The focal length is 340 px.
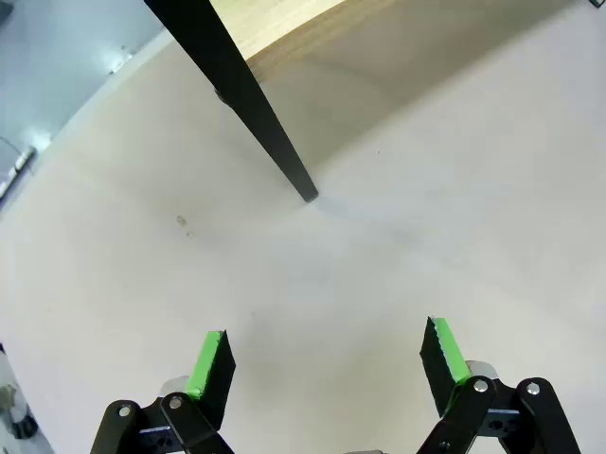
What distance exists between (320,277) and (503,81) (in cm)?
21.4

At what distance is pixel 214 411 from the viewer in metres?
0.103

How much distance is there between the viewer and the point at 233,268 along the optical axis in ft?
0.793

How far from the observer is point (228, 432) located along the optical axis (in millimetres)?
234

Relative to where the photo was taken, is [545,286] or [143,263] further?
[143,263]

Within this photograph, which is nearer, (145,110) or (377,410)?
(377,410)

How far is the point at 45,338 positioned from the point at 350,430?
0.301 meters

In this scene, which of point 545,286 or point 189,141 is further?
point 189,141

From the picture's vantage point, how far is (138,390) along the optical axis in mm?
247

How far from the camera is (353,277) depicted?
0.230m

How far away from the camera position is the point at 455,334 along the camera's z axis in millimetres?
218

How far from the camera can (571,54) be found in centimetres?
21.6

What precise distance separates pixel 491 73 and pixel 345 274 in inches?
7.90

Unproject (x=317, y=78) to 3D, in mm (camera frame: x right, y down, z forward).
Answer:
(6, -125, 242)

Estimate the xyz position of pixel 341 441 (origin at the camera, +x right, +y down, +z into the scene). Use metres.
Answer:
(0.023, 0.147, 0.224)

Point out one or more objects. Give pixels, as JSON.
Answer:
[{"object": "leg", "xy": [257, 105]}]

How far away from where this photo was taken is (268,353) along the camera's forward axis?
23.5cm

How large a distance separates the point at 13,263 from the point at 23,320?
0.207 feet
